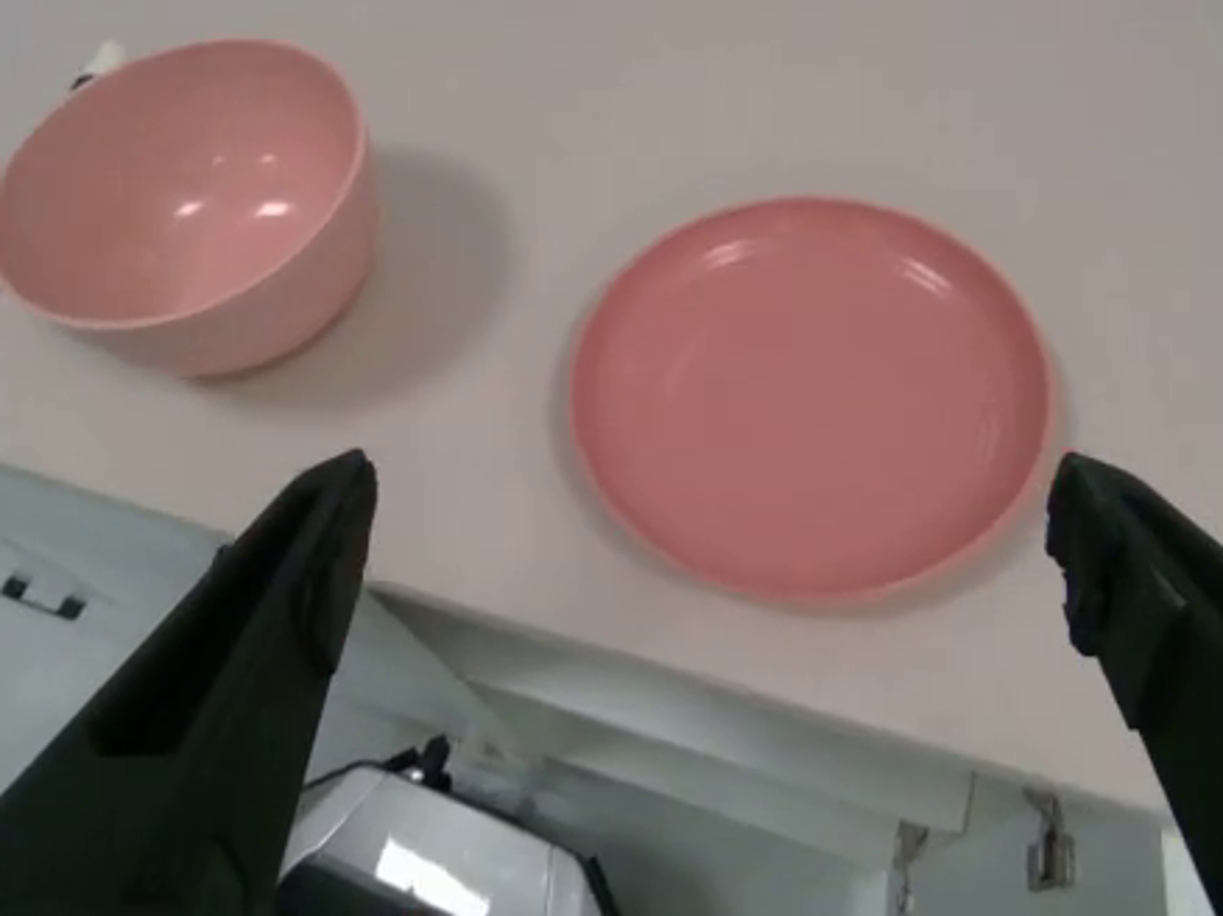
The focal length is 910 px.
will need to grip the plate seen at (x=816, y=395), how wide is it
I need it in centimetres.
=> I'd put it at 16.8 centimetres.
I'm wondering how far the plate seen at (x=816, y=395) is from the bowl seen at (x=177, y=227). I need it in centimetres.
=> I'd say 28.4 centimetres.
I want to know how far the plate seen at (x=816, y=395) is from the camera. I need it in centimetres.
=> Maybe 34.6 centimetres.
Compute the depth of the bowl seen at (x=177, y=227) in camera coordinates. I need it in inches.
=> The depth is 15.5 inches.
